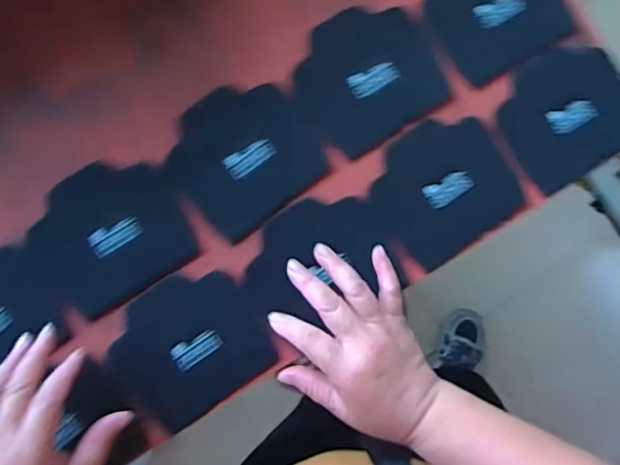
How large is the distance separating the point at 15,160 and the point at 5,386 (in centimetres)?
19.7

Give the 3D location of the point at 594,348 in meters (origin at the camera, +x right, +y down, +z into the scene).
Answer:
(0.757, 0.307, 1.351)

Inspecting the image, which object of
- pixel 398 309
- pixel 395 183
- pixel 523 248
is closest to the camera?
pixel 398 309

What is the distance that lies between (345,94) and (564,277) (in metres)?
1.117

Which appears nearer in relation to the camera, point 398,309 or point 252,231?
point 398,309

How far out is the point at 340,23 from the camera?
481 mm

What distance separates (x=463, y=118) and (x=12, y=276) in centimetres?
43.1

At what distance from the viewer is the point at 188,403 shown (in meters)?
0.509

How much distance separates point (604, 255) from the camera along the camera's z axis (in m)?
1.317

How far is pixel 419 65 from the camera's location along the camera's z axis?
47.6cm

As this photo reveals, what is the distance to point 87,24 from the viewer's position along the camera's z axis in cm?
50.4

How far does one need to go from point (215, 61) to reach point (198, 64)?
1.5cm

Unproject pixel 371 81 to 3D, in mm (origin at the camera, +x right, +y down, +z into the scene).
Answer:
(58, -140, 477)

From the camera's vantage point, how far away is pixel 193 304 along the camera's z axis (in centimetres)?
50.6

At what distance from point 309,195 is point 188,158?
116mm

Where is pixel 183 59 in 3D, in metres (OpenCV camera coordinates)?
(-0.114, -0.161, 0.496)

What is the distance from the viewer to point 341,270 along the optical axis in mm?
419

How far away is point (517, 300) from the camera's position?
139.0 centimetres

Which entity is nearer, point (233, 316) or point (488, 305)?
point (233, 316)

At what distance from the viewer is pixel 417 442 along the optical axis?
407 mm

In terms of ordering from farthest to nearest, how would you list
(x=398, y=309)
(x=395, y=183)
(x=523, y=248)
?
(x=523, y=248) > (x=395, y=183) > (x=398, y=309)

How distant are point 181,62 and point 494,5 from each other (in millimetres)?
296
